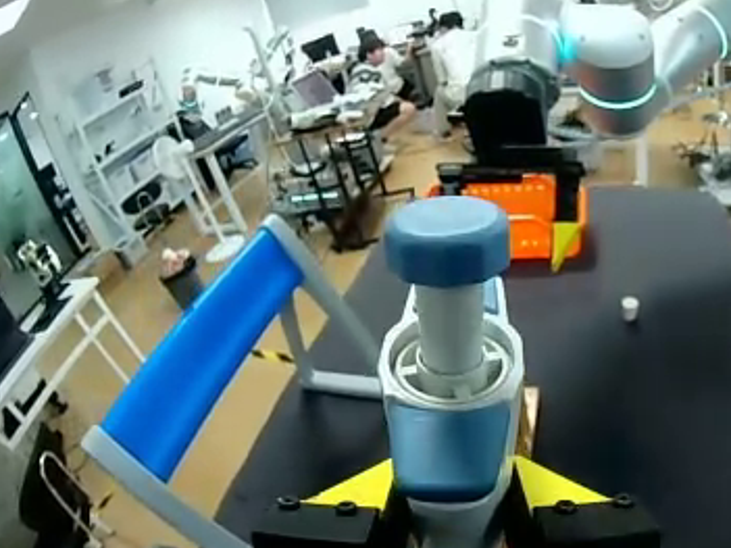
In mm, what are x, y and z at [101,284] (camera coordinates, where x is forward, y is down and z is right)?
(3748, 63, -2595)

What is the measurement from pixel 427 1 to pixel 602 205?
514.1cm

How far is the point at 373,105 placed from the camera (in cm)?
220.3

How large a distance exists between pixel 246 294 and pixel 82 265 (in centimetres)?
507.0

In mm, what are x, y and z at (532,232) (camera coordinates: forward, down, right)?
(665, -68, 262)

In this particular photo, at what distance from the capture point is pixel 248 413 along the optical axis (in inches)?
69.10

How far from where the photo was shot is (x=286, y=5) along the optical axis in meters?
5.44

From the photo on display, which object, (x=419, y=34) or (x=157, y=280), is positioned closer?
(x=157, y=280)

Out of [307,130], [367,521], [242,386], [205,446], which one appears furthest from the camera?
[307,130]

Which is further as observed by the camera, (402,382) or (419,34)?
(419,34)

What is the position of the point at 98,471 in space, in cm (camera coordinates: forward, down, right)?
(175.2, 92.6, -138.1)

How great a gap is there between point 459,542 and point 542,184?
755 millimetres

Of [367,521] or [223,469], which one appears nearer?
[367,521]

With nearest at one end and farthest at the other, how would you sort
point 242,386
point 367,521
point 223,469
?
point 367,521 < point 223,469 < point 242,386

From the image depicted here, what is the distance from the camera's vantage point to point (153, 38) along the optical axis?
4.20 metres

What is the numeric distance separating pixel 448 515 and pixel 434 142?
378.9 cm

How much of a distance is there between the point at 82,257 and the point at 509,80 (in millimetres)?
5781

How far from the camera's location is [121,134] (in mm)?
4125

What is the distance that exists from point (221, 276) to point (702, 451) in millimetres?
520

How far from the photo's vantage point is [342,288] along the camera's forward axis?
7.332 ft

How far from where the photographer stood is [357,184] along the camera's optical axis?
2.98 metres

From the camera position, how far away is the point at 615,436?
1.315 feet

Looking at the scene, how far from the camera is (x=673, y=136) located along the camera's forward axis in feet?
8.44
